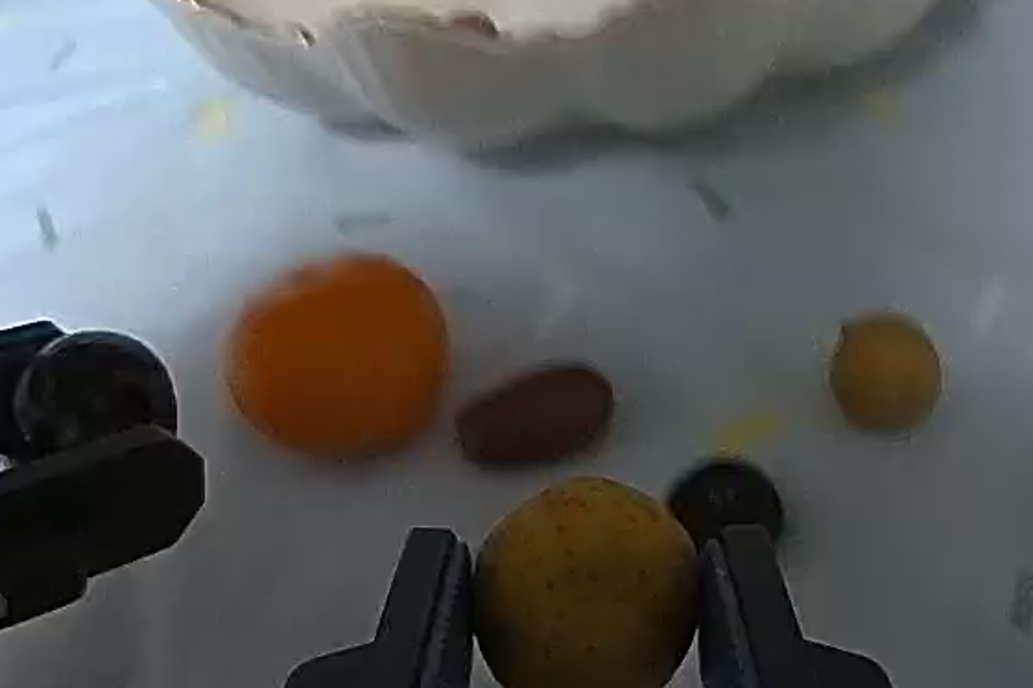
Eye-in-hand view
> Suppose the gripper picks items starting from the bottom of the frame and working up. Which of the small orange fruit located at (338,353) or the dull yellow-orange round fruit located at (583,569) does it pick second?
the small orange fruit
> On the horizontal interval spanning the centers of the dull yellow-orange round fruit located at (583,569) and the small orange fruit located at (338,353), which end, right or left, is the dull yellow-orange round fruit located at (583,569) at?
right
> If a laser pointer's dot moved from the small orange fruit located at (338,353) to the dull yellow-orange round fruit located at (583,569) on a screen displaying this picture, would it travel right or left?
right
